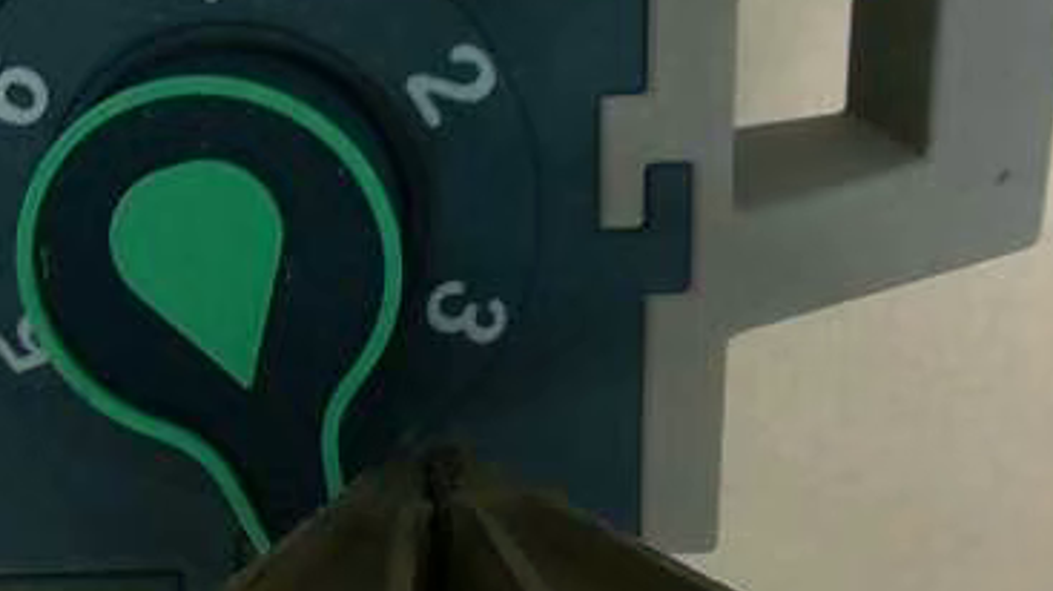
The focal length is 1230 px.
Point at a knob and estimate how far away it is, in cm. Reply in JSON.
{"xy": [150, 265], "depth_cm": 12.9}
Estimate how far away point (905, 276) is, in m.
0.148
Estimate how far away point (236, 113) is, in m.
0.127
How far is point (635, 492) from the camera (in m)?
0.160
